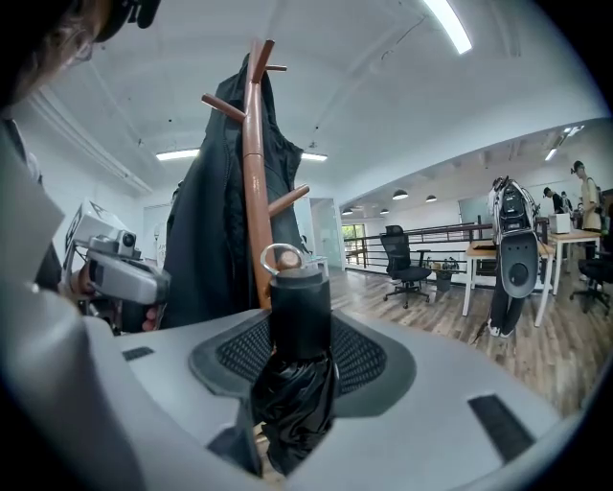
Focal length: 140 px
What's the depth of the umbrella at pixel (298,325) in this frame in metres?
0.09
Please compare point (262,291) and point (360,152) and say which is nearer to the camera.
point (262,291)
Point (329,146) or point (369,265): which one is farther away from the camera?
point (369,265)
